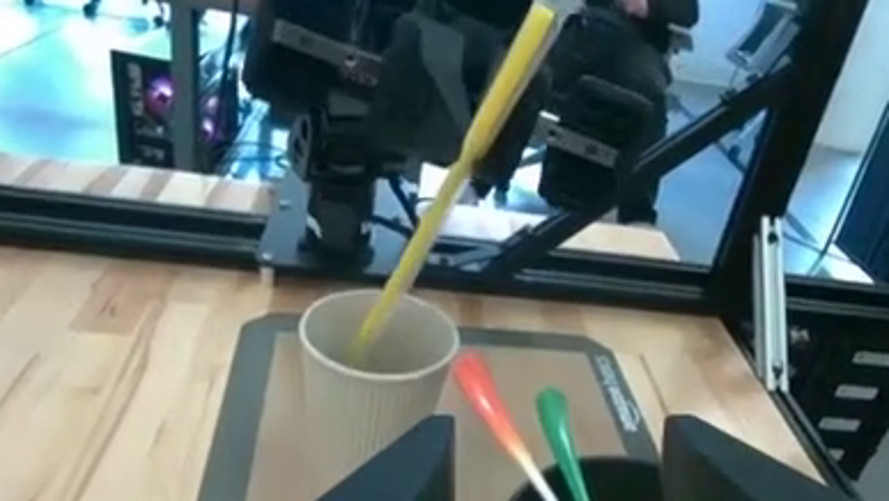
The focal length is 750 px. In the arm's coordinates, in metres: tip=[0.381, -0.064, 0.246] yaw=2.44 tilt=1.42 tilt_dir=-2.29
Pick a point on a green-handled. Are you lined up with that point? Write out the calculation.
Green-handled: at (568, 463)
Going straight down, the gripper lands: below the picture
Error right in the picture ≈ 0.045 m
Error up in the picture ≈ 0.211 m
Picture right, in the arm's axes = (cos(yaw), sin(yaw)) = (cos(2.44), sin(2.44)) = (-0.764, 0.645)
Picture up, in the arm's axes = (-sin(yaw), cos(yaw)) = (-0.645, -0.764)
Move = error right × picture right + error up × picture up = 0.045 × (-0.764, 0.645) + 0.211 × (-0.645, -0.764) = (-0.170, -0.132) m
New position = tip + move = (0.381, -0.064) + (-0.170, -0.132) = (0.211, -0.196) m
Length of the move = √((-0.170)² + (-0.132)²) = 0.215 m
Lined up (within 0.02 m)? 0.215 ≥ 0.02, so no
